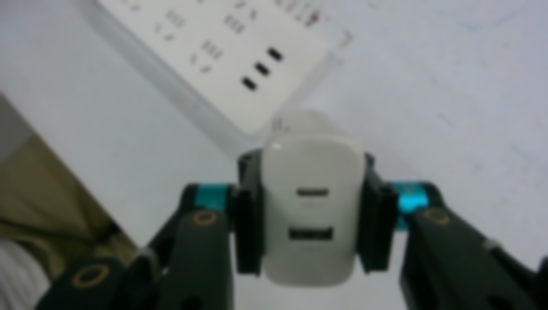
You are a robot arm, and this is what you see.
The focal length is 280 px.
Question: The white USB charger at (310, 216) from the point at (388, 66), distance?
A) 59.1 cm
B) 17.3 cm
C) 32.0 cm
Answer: B

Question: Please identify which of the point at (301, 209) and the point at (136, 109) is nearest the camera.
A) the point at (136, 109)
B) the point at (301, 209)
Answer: B

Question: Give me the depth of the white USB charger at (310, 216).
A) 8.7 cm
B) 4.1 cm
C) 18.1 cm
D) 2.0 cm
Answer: A

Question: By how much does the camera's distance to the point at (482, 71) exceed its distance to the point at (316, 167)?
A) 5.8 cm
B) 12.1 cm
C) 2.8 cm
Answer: B

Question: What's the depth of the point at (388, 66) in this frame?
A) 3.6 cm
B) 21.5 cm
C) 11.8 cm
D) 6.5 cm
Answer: B

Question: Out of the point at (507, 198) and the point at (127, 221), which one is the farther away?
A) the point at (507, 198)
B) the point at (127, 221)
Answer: B

